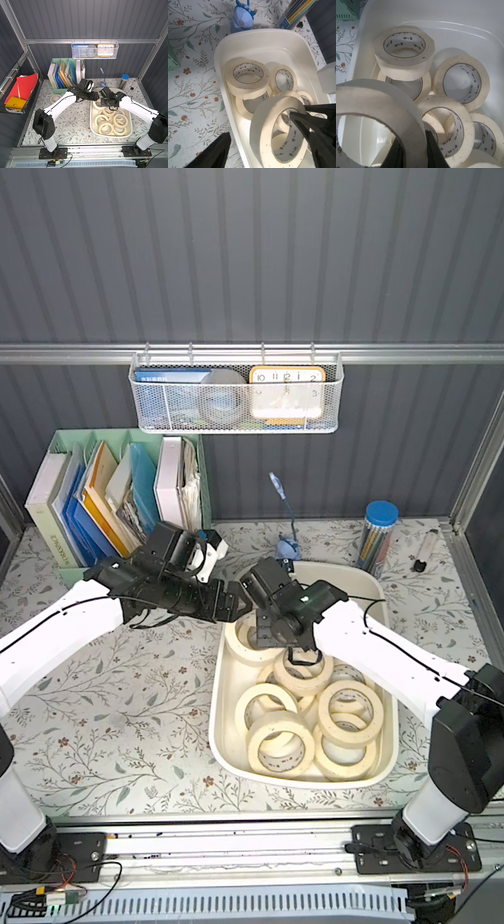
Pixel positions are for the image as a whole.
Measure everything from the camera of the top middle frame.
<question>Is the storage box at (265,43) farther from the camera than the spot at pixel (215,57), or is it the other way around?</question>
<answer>the storage box at (265,43)</answer>
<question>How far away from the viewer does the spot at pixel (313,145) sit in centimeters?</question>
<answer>approx. 7.9 cm</answer>
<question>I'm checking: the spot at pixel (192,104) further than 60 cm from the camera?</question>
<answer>nope</answer>
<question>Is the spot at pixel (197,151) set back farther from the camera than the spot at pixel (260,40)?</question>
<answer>nope</answer>
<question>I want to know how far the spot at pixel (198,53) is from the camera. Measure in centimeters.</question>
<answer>approx. 29.7 cm</answer>
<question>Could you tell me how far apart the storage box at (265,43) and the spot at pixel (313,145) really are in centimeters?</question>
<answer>approx. 31.4 cm</answer>
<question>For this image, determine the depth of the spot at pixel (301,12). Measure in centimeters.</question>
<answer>approx. 29.0 cm</answer>
